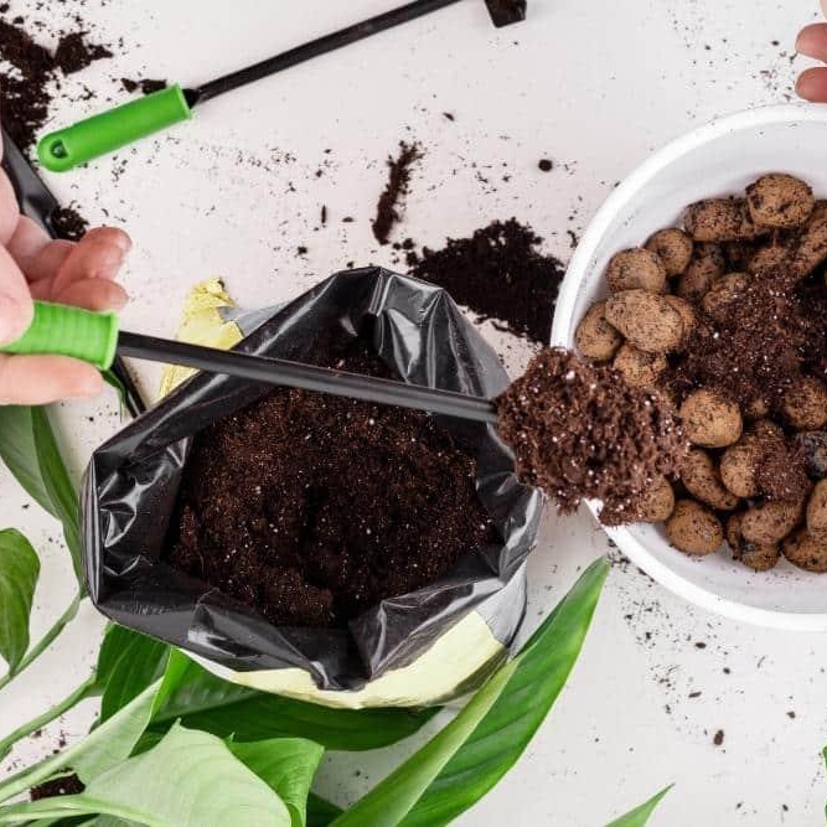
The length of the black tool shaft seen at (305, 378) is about 11.9 cm.
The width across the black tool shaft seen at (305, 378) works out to 0.7 cm.
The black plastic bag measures 17.4 cm across.
